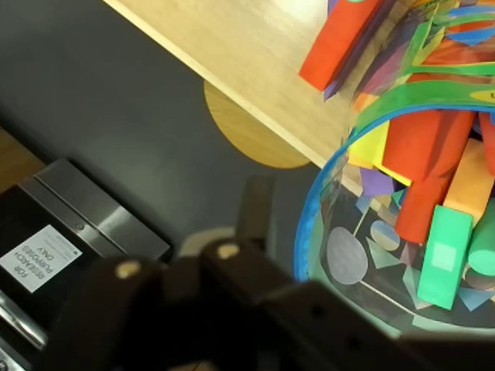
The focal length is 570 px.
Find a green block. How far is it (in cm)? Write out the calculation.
Position in the image: (449, 235)
Edges: (424, 253), (464, 261)
Apparent size = sqrt((464 - 424)**2 + (261 - 253)**2) = 41 px
True size ~ 3.9 cm
Depth = focal length * true size / apparent size = 570 * 3.9 / 41 = 54.2 cm
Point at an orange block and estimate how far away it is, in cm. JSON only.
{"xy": [349, 15], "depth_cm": 59.8}
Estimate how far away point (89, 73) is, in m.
2.47
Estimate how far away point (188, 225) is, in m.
2.72
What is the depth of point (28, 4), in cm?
241.1
